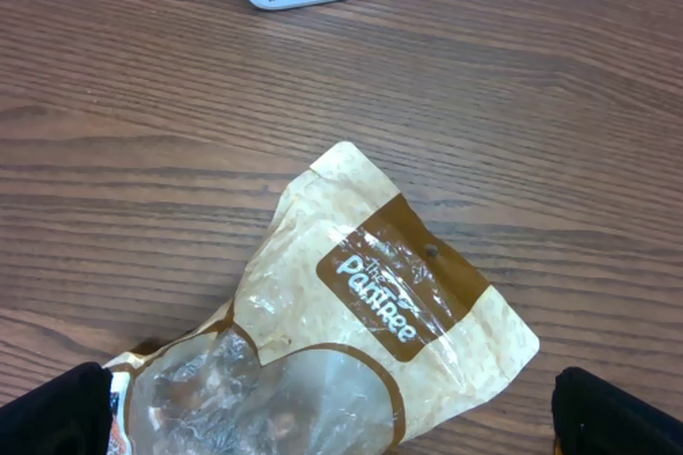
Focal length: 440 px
Does the brown snack bag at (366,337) appear on the left or right relative to the tool tip?
Options: left | right
right
What's the distance to the brown snack bag from the camera position?
Options: 22 centimetres | 12 centimetres | 43 centimetres | 6 centimetres
22 centimetres
